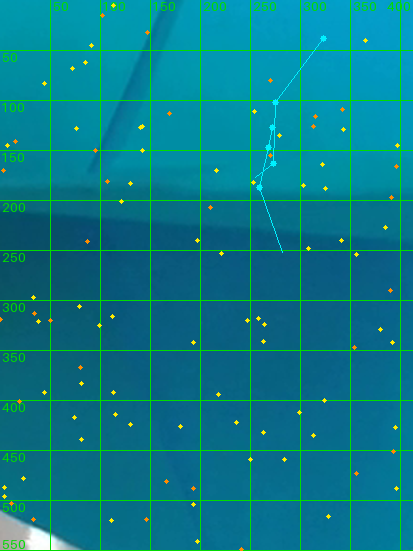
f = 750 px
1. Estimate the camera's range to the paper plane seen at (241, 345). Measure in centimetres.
9
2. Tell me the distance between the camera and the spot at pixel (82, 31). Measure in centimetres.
8
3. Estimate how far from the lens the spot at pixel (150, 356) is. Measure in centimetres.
8
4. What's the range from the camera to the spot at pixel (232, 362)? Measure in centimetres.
9
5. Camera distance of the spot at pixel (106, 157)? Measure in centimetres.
8
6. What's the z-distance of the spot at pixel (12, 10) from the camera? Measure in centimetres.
8
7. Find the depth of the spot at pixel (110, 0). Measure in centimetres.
8
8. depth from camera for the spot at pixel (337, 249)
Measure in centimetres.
8
